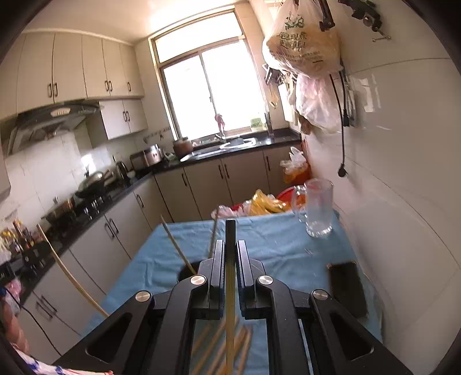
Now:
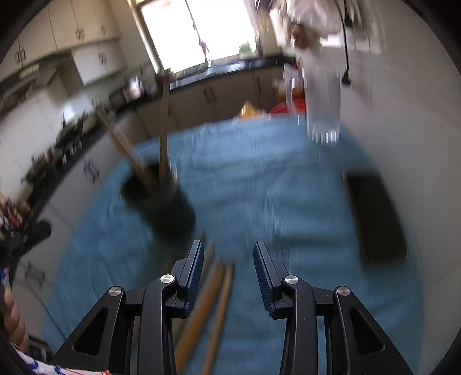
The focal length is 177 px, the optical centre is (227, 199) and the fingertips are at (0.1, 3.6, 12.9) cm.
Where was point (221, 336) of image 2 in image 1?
[243, 368]
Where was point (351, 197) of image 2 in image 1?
[331, 282]
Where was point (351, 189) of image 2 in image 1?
[331, 276]
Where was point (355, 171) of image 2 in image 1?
[338, 262]
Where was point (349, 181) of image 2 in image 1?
[331, 271]
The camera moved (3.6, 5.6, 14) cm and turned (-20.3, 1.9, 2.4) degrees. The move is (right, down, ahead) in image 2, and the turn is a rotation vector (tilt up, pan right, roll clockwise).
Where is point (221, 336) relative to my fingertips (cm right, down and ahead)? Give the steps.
Match in image 1: (243, 368)
Lens distortion: too large to triangulate
Depth ≈ 15.0 cm
Right of the camera ≈ -0.6 cm
Down from the camera ≈ 14.9 cm
Offset = (right, down, depth) - fingertips = (-0.6, 14.9, 15.0) - (0.1, 3.6, 12.9) = (-0.7, 11.3, 2.1) cm
Would the fingertips close on that exact spot? no
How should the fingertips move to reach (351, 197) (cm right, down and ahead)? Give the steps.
Match in image 1: (331, 282)
Lens distortion: too large to triangulate
Depth ≈ 21.4 cm
Right of the camera ≈ 18.3 cm
Down from the camera ≈ -0.3 cm
Offset = (right, down, depth) - fingertips = (18.3, -0.3, 21.4) - (0.1, 3.6, 12.9) = (18.2, -3.9, 8.5) cm
Would the fingertips close on that exact spot? no
